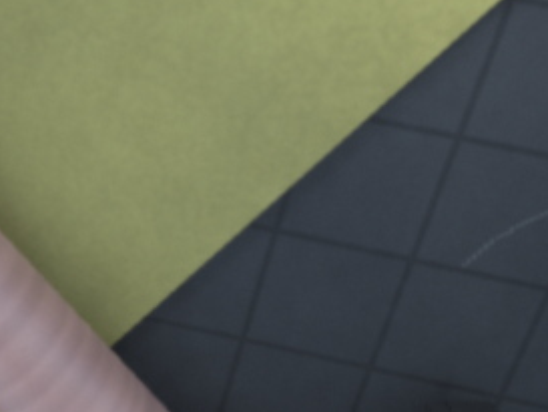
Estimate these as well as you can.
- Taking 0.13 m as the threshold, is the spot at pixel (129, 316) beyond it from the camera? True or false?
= false
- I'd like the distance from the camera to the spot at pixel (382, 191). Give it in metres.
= 0.09
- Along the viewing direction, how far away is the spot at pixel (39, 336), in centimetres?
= 8
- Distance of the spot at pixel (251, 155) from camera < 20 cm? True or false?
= true
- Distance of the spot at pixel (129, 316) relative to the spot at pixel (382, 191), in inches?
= 1
